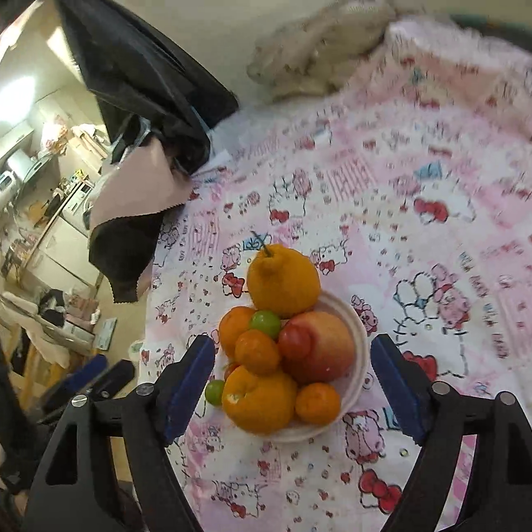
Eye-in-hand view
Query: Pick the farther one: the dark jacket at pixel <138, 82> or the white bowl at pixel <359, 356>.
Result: the dark jacket
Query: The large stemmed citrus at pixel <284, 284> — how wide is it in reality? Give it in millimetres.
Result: approximately 84 mm
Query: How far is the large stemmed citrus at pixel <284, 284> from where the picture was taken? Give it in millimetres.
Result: approximately 258 mm
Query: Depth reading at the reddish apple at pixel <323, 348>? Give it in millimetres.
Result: approximately 233 mm
